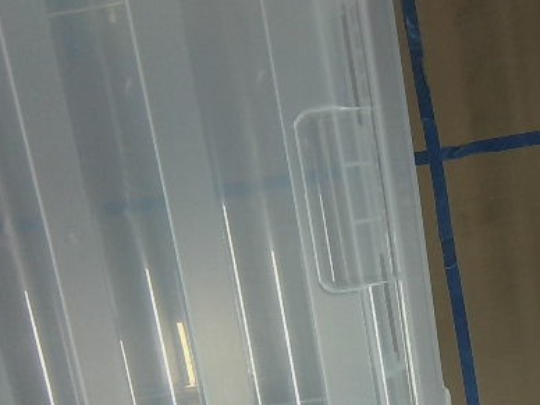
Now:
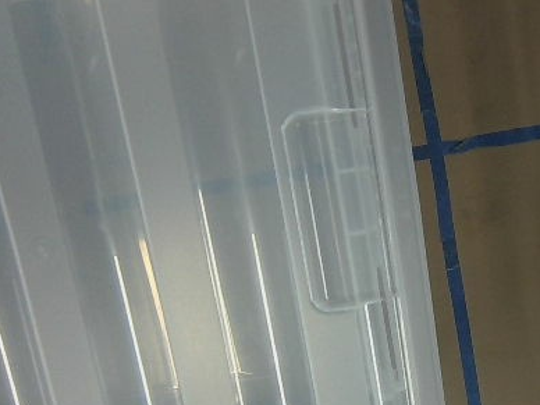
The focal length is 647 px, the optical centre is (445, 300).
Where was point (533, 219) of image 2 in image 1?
[528, 219]
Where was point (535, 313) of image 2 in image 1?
[530, 309]
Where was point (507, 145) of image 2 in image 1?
[503, 150]
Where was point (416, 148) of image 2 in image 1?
[417, 153]
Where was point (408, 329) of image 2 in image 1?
[409, 308]
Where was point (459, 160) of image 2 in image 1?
[457, 165]
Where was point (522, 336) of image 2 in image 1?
[518, 330]
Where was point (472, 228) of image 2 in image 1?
[471, 228]
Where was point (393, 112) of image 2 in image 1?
[396, 109]
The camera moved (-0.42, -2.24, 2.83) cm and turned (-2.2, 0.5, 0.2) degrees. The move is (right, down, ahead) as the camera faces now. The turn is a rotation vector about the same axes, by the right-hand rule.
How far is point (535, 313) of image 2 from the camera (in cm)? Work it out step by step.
In image 1: (530, 309)
Lens distortion: small
Without the rotation = (530, 309) rotated by (2.2, -0.5, -0.2) degrees = (524, 284)
Parallax in y = 284 - 313 = -29 px
Pixels from centre = 284 - 300 = -16 px
Depth = (focal length * move down - pixels from centre * move ahead) / parallax = (647 * (-2.24) - (-16) * 2.83) / (-29) = (-1449.28 - (-45.28)) / (-29) = -1404 / (-29) = 48.4 cm
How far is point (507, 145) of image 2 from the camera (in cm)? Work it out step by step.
In image 1: (503, 150)
Lens distortion: small
Without the rotation = (503, 150) rotated by (2.2, -0.5, -0.2) degrees = (497, 124)
Parallax in y = 124 - 145 = -21 px
Pixels from centre = 124 - 300 = -176 px
Depth = (focal length * move down - pixels from centre * move ahead) / parallax = (647 * (-2.24) - (-176) * 2.83) / (-21) = (-1449.28 - (-498.08)) / (-21) = -951.2 / (-21) = 45.3 cm
